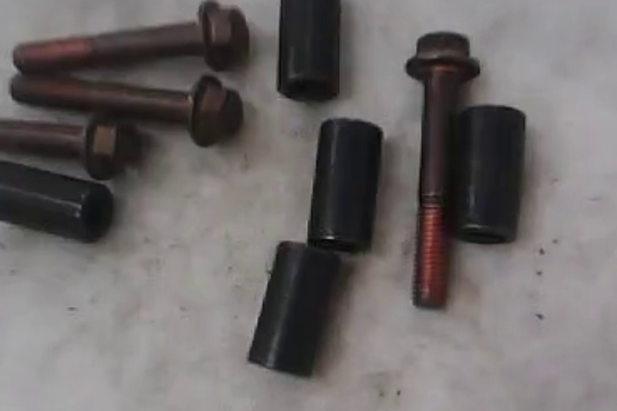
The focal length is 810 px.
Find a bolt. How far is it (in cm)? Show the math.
Location: (442, 64)
Edge pixels: (443, 32), (443, 308)
Apparent span = 308 − 32 = 276 px
Actual span ≈ 7.0 cm
Distance = focal length × actual span ÷ apparent span = 810 × 7.0 ÷ 276 = 20.5 cm
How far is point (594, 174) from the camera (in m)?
0.210
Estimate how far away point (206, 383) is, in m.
0.220
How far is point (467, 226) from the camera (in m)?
0.200
